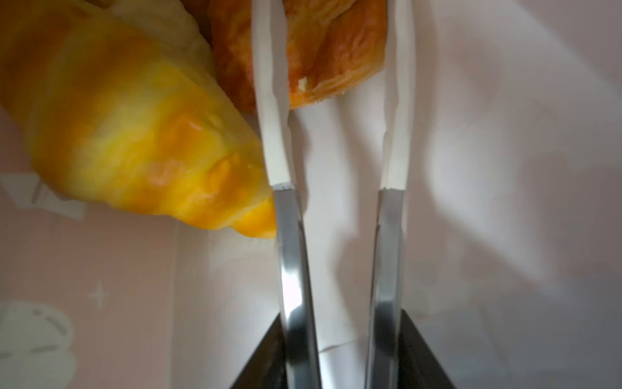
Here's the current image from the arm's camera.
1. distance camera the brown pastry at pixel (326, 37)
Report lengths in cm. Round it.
12 centimeters
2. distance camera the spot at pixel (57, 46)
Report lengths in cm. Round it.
9 centimeters
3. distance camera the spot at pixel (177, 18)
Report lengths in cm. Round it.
13 centimeters
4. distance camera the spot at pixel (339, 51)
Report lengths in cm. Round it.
12 centimeters
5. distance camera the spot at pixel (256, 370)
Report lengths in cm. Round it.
7 centimeters
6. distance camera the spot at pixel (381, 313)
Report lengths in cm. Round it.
8 centimeters
